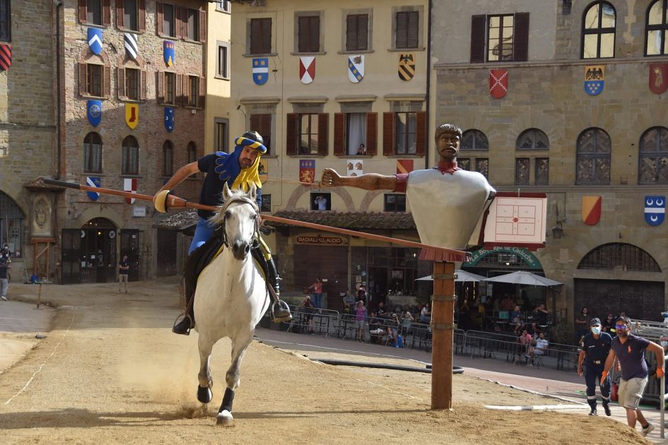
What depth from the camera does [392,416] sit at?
495 inches

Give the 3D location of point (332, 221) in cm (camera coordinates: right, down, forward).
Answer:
(-6, -4, 3919)

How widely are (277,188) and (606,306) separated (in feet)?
46.4

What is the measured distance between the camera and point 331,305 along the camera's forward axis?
3972 centimetres

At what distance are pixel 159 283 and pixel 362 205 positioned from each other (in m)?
11.5

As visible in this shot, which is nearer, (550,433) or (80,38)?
(550,433)

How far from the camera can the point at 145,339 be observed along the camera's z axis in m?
21.4

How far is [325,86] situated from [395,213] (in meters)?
6.02

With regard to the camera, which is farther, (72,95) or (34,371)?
(72,95)

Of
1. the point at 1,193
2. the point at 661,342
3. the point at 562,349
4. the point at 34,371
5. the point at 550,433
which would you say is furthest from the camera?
the point at 1,193

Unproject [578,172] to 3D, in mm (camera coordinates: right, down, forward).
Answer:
(9058, -1846, 36344)

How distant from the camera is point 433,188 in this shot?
12.8 metres

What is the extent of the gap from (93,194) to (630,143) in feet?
79.6

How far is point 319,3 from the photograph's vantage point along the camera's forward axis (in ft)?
133

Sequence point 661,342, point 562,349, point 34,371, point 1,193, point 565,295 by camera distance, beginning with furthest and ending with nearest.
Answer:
point 1,193
point 565,295
point 562,349
point 661,342
point 34,371

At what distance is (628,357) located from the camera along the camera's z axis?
16.3 metres

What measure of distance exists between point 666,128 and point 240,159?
86.0 feet

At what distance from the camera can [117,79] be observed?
46531 millimetres

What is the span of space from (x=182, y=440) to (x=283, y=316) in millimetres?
3198

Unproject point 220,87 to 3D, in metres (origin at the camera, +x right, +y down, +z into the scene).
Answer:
(-5.98, -7.12, 51.88)

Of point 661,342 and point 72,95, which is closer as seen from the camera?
point 661,342

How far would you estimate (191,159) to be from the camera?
50188mm

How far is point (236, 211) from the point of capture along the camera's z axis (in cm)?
1055
